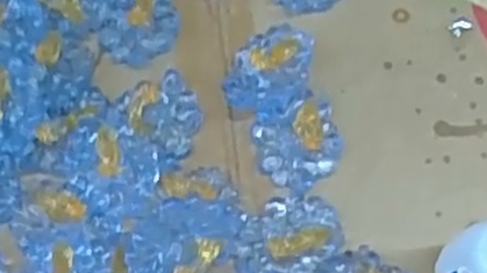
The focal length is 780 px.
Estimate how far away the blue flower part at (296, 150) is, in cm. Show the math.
Endpoints: (258, 165), (339, 131)
Physical size: about 3.1 cm
Size in pixels = sqrt((339 - 258)^2 + (165 - 131)^2) = 88 px
Depth = focal length * physical size / size in pixels = 780 * 3.1 / 88 = 27.5 cm
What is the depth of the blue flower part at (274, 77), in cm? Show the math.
Endpoints: (270, 28), (269, 118)
Physical size: about 3.3 cm
Size in pixels = sqrt((270 - 269)^2 + (118 - 28)^2) = 90 px
Depth = focal length * physical size / size in pixels = 780 * 3.3 / 90 = 28.6 cm
